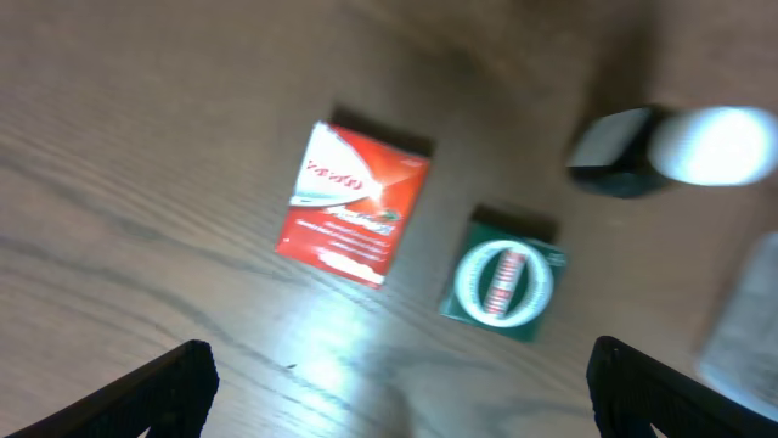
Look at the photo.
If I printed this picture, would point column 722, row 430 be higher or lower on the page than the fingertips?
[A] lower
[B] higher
[A]
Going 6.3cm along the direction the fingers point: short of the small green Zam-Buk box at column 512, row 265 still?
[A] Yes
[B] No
[A]
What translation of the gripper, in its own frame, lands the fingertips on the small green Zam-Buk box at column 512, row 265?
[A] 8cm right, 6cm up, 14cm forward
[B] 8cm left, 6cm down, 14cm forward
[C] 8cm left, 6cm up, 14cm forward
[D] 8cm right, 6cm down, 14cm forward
[D]
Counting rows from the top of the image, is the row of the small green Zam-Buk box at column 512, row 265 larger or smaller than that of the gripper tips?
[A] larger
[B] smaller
[B]
